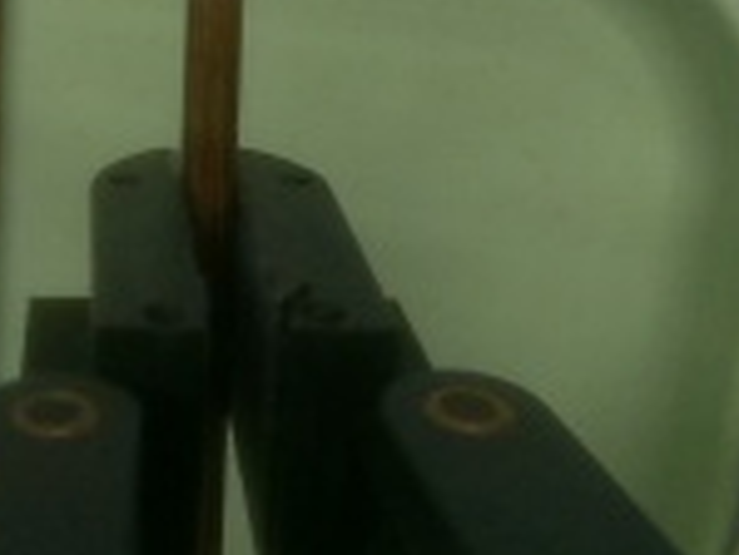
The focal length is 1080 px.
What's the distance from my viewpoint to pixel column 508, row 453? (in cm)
Its depth is about 7.1 cm.
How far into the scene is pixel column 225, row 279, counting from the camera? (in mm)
Roughly 96 mm from the viewpoint.
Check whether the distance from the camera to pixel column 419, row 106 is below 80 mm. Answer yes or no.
No
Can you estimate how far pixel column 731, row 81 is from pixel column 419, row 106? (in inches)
roughly 1.3 in
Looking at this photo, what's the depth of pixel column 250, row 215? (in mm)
It's roughly 93 mm from the lens.
